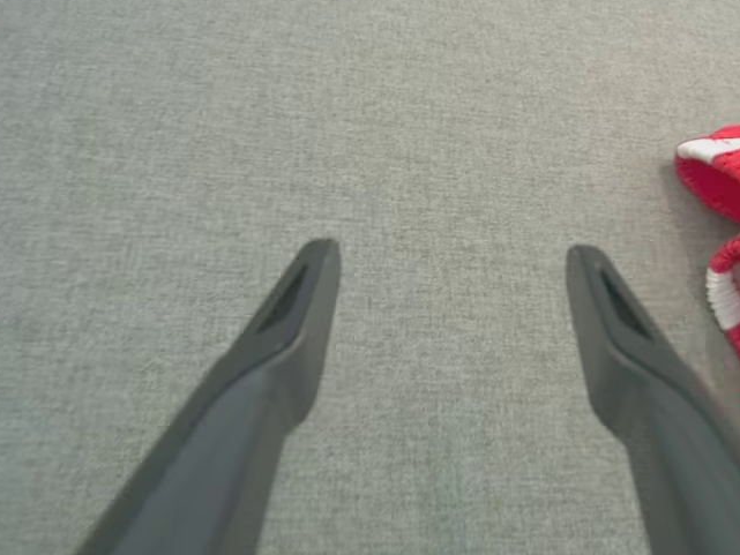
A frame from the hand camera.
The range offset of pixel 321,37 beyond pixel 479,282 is 4.2 centimetres.
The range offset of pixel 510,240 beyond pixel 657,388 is 11.8 centimetres.
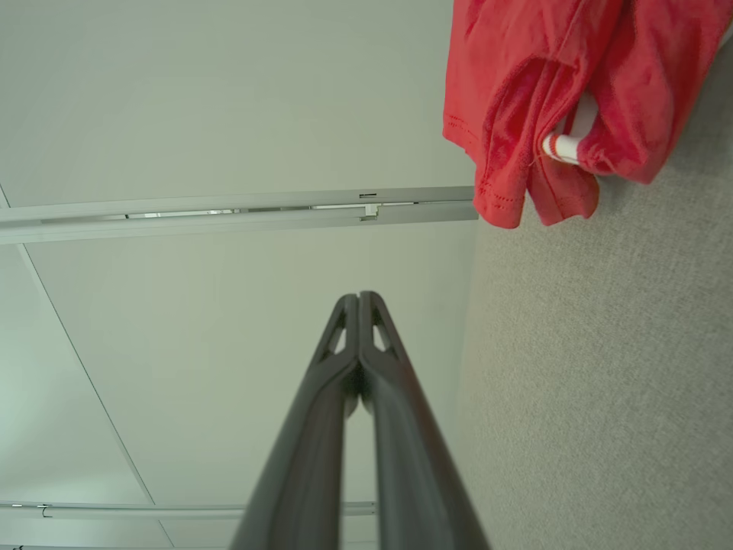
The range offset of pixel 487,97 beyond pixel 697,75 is 4.6 centimetres.
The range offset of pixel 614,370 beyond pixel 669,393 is 2.8 centimetres.
